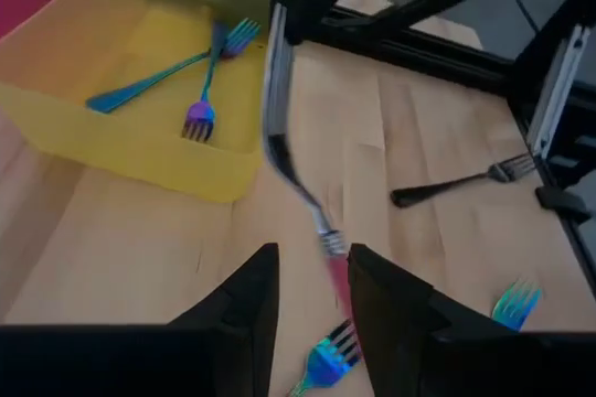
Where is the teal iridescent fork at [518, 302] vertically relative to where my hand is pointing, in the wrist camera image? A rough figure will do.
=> Down by 12cm
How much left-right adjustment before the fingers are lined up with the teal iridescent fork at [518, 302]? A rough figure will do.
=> Right by 17cm
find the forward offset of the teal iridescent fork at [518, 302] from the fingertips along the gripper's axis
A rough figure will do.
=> 14cm
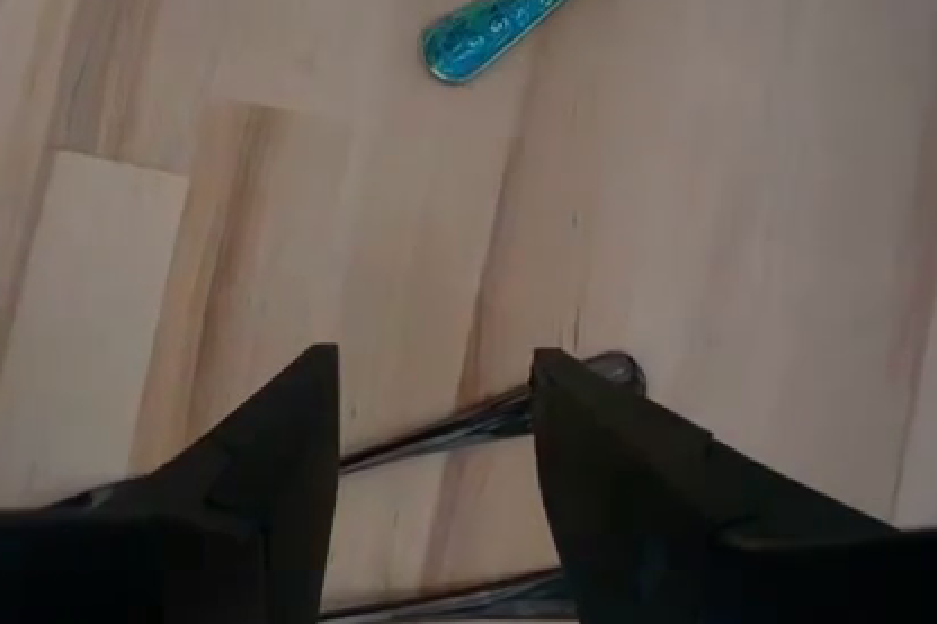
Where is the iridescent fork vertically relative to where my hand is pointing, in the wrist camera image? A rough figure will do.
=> Up by 4cm
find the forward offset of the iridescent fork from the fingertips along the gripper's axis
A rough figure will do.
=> 14cm
